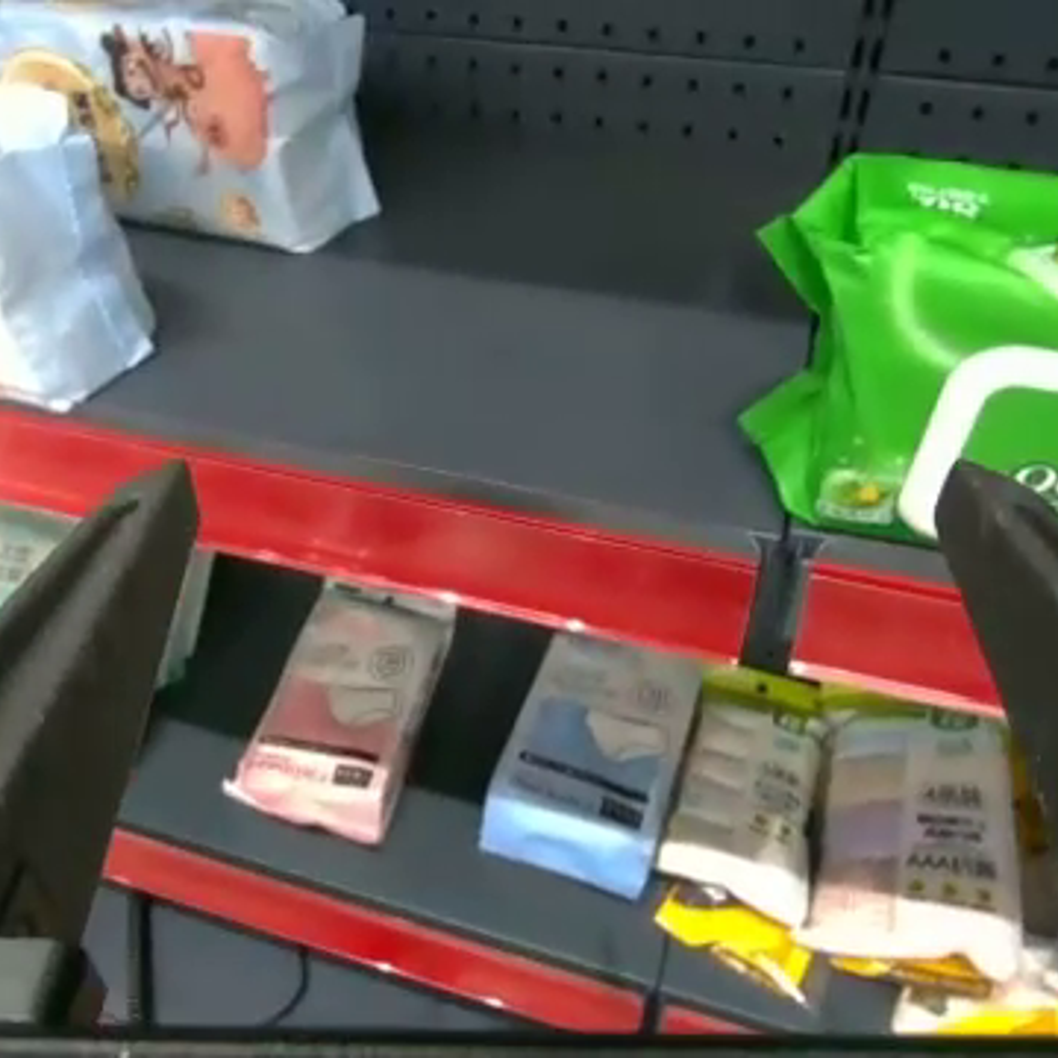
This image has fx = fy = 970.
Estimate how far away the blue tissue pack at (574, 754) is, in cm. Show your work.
Physical span ≈ 11.7 cm
Edge pixels: (513, 737), (674, 783)
Span in pixels = √((674 − 513)² + (783 − 737)²) = 167 px
Distance from the camera = focal length × physical span ÷ span in pixels = 970 × 11.7 ÷ 167 = 68.0 cm
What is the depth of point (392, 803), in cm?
70.2
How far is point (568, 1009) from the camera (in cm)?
63.9
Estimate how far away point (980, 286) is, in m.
0.241
